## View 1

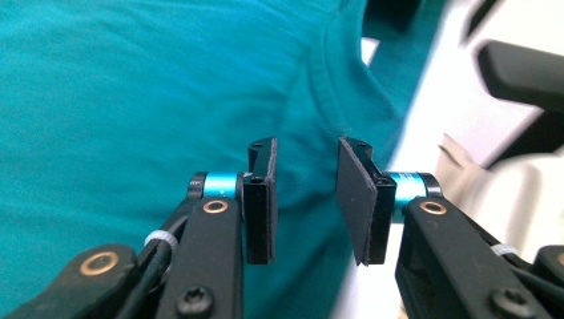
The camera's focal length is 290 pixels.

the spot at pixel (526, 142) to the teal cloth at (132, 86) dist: 45.9 cm
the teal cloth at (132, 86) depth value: 12.9 cm
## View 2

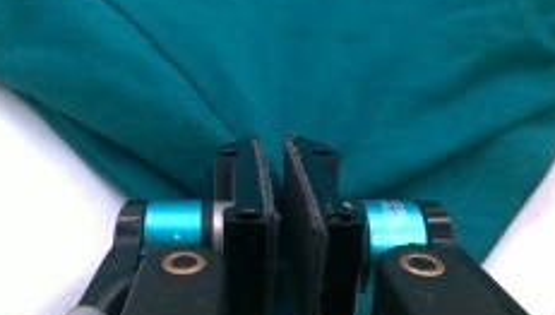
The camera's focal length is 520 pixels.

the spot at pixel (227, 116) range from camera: 11.4 cm
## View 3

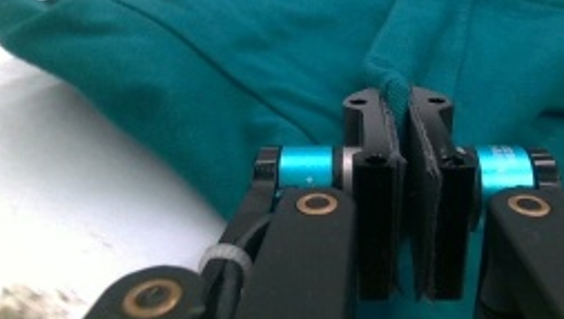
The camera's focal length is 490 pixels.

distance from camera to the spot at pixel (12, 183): 14.4 cm
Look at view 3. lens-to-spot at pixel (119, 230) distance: 13.7 cm
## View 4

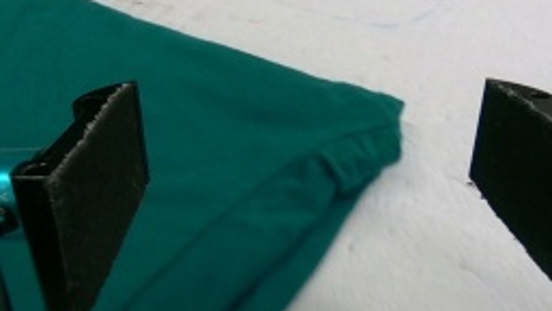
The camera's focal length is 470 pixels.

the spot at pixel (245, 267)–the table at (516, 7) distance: 22.2 cm
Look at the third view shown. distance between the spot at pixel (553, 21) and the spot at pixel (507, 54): 3.1 cm
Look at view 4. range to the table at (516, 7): 26.5 cm
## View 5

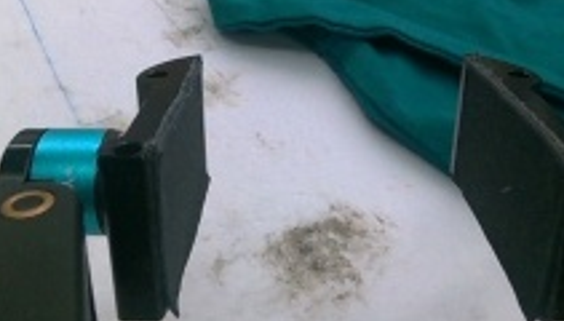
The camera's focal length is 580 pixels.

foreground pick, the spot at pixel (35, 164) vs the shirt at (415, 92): The spot at pixel (35, 164)
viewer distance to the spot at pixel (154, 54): 21.4 cm
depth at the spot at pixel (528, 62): 19.4 cm
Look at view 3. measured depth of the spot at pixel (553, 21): 17.4 cm
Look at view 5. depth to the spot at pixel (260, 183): 16.9 cm
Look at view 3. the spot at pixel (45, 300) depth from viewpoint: 12.6 cm
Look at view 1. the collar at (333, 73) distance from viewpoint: 14.5 cm
